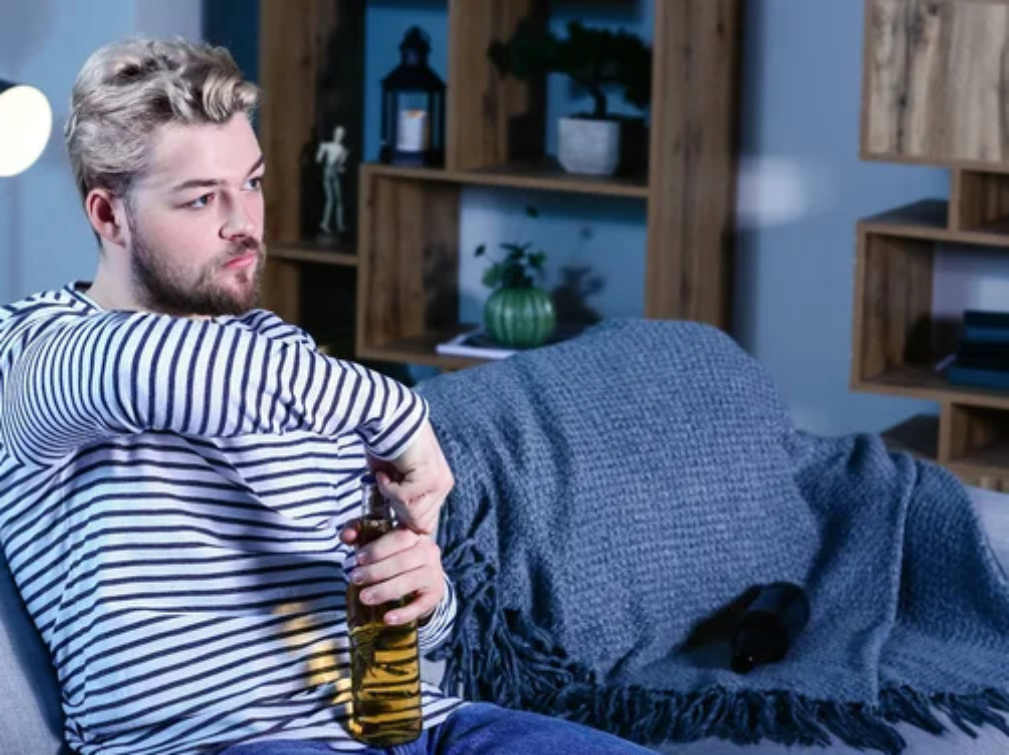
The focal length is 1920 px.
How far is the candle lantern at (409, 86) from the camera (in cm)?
365.4
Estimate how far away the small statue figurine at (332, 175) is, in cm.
385.0
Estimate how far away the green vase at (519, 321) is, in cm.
356.1
